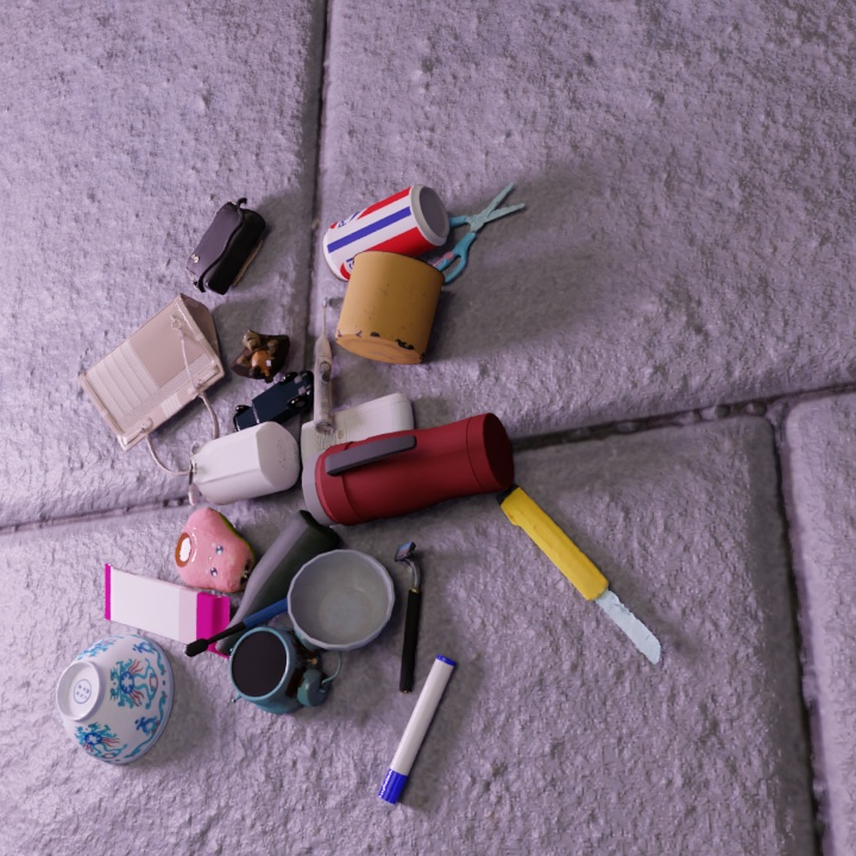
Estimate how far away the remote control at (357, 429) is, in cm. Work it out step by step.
Opposite edges: (300, 447), (412, 406)
Real size across the view ≈ 12.7 cm
Size in pixels = √((412 − 300)² + (447 − 406)²) = 119 px
Focal length ≈ 1090 px
Depth = focal length × real size ÷ size in pixels = 1090 × 12.7 ÷ 119 = 116.3 cm
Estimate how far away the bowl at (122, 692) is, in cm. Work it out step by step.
Opposite edges: (115, 635), (115, 764)
Real size across the view ≈ 14.2 cm
Size in pixels = 764 − 635 = 129 px
Depth = focal length × real size ÷ size in pixels = 1090 × 14.2 ÷ 129 = 120.0 cm
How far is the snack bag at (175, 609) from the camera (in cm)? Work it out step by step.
Opposite edges: (104, 590), (228, 623)
Real size across the view ≈ 14.4 cm
Size in pixels = √((228 − 104)² + (623 − 590)²) = 128 px
Depth = focal length × real size ÷ size in pixels = 1090 × 14.4 ÷ 128 = 122.6 cm
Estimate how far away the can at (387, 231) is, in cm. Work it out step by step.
Opposite edges: (324, 260), (445, 205)
Real size across the view ≈ 14.5 cm
Size in pixels = √((445 − 324)² + (260 − 205)²) = 133 px
Depth = focal length × real size ÷ size in pixels = 1090 × 14.5 ÷ 133 = 118.8 cm
